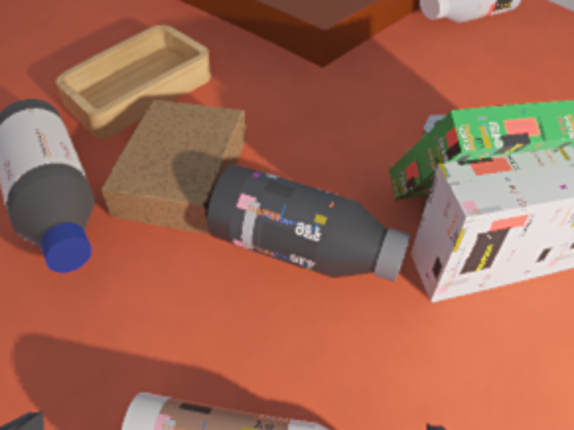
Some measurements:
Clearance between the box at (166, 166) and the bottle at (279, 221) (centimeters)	0.8 cm
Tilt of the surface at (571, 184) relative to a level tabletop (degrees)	0°
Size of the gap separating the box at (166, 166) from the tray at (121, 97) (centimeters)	2.1 cm
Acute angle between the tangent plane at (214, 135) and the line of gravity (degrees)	90°
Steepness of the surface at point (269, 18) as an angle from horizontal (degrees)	89°
